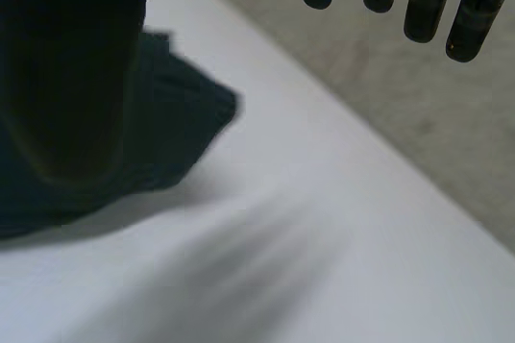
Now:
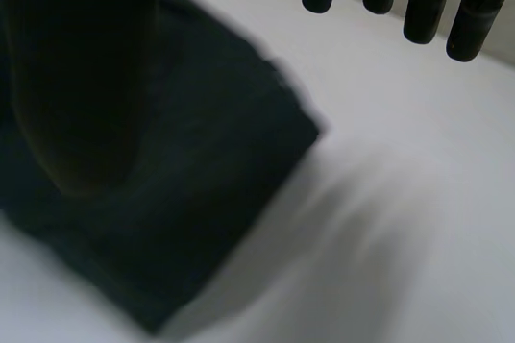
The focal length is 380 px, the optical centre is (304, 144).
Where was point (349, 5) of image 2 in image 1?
[269, 53]
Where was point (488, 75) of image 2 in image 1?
[371, 153]
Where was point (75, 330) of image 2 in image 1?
out of view
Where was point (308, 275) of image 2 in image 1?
[129, 322]
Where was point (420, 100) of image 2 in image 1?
[300, 164]
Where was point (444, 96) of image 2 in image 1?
[324, 165]
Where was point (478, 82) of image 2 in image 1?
[359, 157]
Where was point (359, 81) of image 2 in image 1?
[250, 133]
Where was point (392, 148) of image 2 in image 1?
[257, 207]
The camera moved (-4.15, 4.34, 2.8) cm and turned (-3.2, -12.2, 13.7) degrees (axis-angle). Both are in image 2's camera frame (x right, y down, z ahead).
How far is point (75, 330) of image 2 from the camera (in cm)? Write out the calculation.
Match in image 1: out of view, so can't triangulate
Depth by eye: about 25.5 cm
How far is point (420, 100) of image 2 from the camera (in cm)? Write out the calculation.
Match in image 1: (300, 164)
Lens distortion: small
With the camera's turn undone = (300, 164) rotated by (3.2, 12.2, -13.7) degrees = (384, 134)
Parallax in x = 384 - 420 = -36 px
Pixels from centre = 384 - 304 = 80 px
Depth = (focal length * move right - pixels from centre * move ahead) / parallax = (380 * (-4.15) - 80 * 2.8) / (-36) = (-1577 - 224) / (-36) = -1801 / (-36) = 50.0 cm
